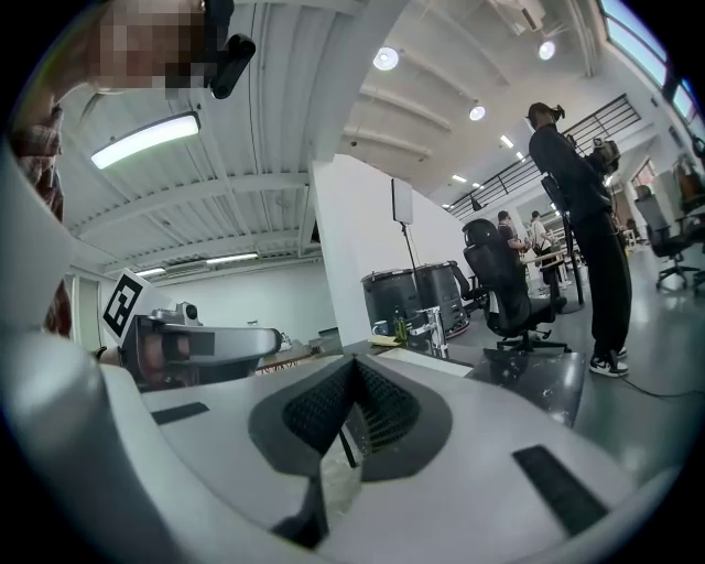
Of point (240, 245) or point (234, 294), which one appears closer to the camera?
point (240, 245)

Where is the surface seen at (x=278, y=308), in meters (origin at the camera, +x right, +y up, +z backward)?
(-2.144, -0.909, -4.307)

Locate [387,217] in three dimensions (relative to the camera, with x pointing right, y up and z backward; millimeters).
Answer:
(584, 1097, -3002)

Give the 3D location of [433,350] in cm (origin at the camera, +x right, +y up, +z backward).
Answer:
(31.7, -30.7, -61.4)

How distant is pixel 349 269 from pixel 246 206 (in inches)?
88.74

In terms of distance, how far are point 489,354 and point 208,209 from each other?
3.508 meters

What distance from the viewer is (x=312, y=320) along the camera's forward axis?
179.49 inches

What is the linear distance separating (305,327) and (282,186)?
12.011 feet

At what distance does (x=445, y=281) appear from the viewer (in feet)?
7.176

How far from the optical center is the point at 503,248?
82.8cm

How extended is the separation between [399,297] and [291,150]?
6.970 feet

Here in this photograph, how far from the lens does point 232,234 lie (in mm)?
2981

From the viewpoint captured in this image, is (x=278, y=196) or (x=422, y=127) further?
(x=422, y=127)

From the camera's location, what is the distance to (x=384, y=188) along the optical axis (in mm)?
3247

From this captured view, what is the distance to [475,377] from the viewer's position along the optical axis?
0.351 metres

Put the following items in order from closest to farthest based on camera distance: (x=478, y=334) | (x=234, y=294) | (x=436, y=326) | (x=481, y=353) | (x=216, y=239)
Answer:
(x=481, y=353) < (x=436, y=326) < (x=478, y=334) < (x=216, y=239) < (x=234, y=294)

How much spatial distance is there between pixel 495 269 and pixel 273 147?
241.5 centimetres

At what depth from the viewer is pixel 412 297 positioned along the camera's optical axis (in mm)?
1808

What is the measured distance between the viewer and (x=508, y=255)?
0.815 m

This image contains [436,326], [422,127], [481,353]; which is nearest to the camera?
[481,353]

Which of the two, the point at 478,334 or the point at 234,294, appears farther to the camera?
the point at 234,294

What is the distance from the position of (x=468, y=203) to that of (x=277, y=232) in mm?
7433

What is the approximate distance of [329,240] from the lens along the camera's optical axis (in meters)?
1.486
